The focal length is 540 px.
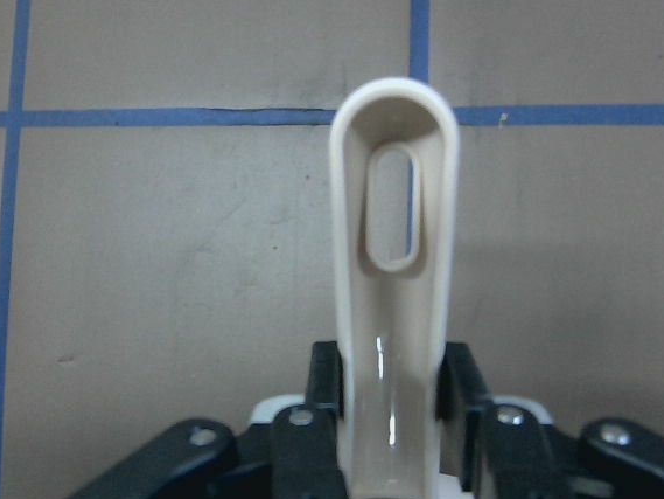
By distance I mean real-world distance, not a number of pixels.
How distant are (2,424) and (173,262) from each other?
0.141 meters

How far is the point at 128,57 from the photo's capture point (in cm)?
31.9

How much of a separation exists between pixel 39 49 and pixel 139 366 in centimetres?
20.2

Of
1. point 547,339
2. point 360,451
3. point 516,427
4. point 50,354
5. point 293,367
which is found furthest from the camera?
point 50,354

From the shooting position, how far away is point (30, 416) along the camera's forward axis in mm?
315

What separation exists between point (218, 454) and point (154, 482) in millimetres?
12

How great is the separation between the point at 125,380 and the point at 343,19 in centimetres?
23.1

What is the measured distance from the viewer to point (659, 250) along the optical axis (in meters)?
0.246

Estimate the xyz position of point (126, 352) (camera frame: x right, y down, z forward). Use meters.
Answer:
(-0.114, 0.057, 0.304)

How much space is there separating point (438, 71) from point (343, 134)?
162mm

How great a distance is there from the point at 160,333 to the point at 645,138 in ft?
0.878

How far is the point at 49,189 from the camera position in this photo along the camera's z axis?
1.064ft

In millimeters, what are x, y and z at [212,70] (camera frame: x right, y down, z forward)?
(-67, -100, 306)

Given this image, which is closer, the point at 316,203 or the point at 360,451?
the point at 360,451

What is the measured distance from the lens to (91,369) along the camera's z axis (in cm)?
30.8

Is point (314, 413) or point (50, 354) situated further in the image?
point (50, 354)

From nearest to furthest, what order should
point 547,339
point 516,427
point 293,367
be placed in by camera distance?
point 516,427 < point 547,339 < point 293,367

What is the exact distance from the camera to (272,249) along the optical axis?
0.951ft

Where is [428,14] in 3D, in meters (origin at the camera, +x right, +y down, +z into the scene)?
(0.051, -0.122, 0.280)

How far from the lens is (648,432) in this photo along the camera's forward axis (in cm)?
10.0

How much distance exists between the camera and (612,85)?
0.842 ft

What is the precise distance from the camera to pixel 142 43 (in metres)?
0.317

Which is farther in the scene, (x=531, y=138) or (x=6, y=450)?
(x=6, y=450)
